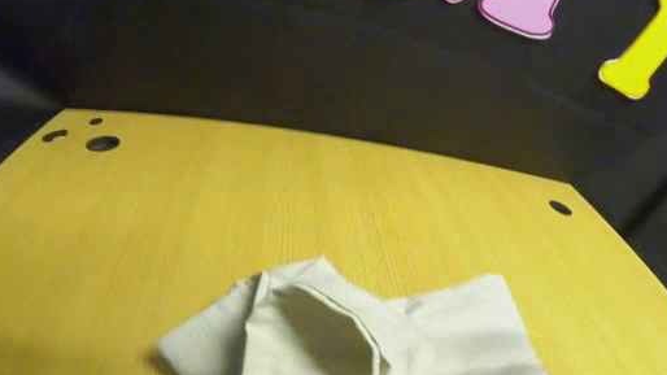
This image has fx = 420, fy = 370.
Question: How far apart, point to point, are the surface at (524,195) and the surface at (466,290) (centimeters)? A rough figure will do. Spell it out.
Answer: forty centimetres

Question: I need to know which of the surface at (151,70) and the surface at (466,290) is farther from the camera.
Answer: the surface at (151,70)

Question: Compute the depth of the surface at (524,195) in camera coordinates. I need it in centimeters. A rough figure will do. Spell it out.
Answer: seventy-three centimetres

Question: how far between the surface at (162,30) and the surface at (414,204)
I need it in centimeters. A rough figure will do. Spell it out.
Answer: forty-seven centimetres

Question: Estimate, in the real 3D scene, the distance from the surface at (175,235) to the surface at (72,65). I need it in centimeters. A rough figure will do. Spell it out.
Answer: thirty-eight centimetres

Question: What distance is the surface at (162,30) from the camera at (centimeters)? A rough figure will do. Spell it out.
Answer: fifty-two centimetres

